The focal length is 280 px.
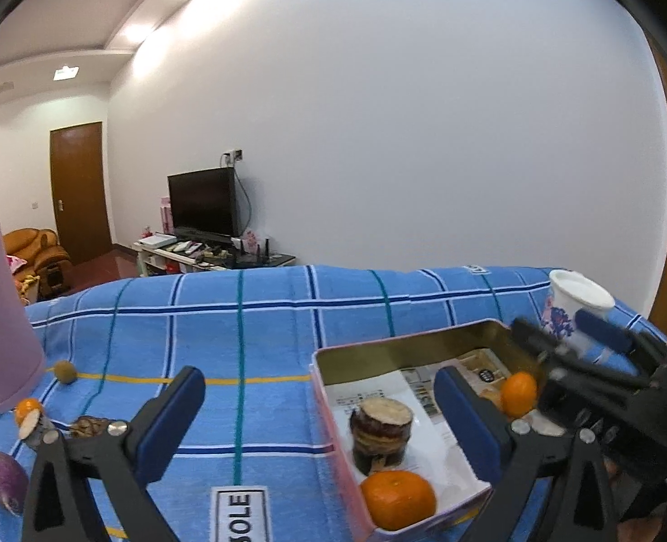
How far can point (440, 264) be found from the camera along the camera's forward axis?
1.216 meters

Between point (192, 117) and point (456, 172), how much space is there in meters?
1.909

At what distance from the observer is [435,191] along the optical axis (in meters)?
1.132

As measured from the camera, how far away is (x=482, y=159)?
3.216ft

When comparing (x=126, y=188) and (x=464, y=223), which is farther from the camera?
(x=126, y=188)

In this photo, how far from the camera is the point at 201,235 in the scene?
1768 mm

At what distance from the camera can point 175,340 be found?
9.61 inches

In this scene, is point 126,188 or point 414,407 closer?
point 414,407

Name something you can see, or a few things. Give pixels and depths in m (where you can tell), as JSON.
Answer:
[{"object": "pink-rimmed metal tin", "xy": [326, 356], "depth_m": 0.209}, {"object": "purple radish", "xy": [5, 481]}, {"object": "small brown fruit", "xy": [65, 370]}]

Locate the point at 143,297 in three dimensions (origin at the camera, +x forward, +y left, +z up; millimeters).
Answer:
(262, 217, -28)

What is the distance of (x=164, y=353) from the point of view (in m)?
0.233

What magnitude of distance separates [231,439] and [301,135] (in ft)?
4.838

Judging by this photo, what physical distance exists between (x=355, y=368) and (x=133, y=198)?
3436 millimetres

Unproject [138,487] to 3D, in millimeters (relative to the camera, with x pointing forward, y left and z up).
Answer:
(35, 43, -48)

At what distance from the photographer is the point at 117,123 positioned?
8.005 feet

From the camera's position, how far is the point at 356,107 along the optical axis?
1175 mm

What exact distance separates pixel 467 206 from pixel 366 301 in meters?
1.003
